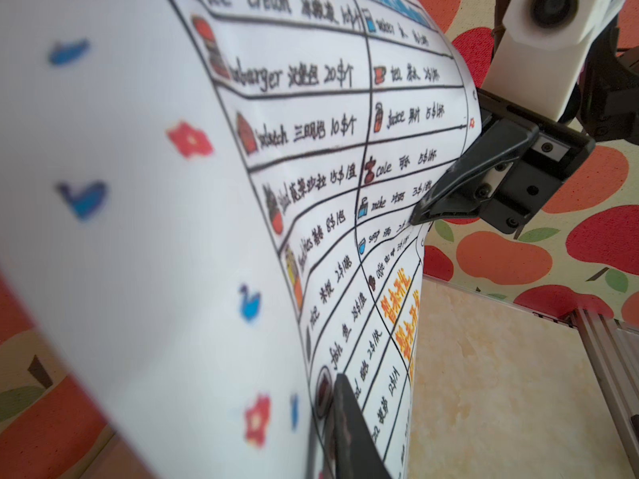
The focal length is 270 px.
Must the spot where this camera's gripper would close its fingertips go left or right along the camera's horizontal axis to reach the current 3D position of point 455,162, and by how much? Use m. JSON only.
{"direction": "right", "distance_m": 0.073}

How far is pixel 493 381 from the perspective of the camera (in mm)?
474

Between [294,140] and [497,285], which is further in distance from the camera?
[497,285]

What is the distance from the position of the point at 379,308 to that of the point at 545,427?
0.51 metres

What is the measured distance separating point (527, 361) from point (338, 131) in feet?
2.05

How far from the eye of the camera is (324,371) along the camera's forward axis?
0.09m

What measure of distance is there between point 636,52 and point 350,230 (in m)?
0.23

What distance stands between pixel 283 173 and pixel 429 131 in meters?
0.08

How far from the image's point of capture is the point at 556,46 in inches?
4.82

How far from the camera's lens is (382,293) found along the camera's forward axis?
13.9 centimetres

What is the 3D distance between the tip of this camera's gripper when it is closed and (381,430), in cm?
3.7

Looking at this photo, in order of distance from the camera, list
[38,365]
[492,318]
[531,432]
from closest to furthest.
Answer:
1. [38,365]
2. [531,432]
3. [492,318]

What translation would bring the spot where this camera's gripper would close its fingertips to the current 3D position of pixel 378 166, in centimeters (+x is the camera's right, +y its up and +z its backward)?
(2.3, 7.7, -1.2)

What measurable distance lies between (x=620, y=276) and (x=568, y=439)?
0.33 m

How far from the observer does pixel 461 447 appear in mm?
400

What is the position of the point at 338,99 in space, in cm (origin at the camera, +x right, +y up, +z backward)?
(0.6, 4.0, -8.1)

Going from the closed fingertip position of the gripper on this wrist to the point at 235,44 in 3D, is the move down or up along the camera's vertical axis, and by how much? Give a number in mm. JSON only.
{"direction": "up", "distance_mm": 87}

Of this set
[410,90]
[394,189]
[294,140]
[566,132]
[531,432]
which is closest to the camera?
[294,140]

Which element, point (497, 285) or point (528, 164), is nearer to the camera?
point (528, 164)

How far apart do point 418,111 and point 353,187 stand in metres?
0.04

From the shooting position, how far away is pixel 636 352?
1.751 ft

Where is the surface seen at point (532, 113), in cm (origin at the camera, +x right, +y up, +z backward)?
(12.4, 6.9, -15.3)

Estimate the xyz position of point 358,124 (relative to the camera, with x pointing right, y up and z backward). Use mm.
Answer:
(13, 37, -91)

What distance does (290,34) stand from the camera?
0.211ft

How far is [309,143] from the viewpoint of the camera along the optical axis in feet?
0.26

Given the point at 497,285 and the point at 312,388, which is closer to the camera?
the point at 312,388

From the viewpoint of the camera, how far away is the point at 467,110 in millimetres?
135
